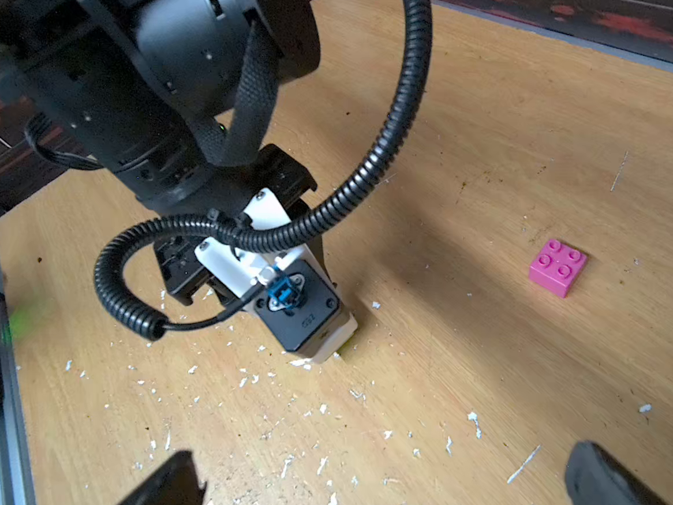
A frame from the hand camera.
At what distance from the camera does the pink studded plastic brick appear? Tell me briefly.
That's 30.4 cm.
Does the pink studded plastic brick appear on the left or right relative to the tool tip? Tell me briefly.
From what I can see, right.
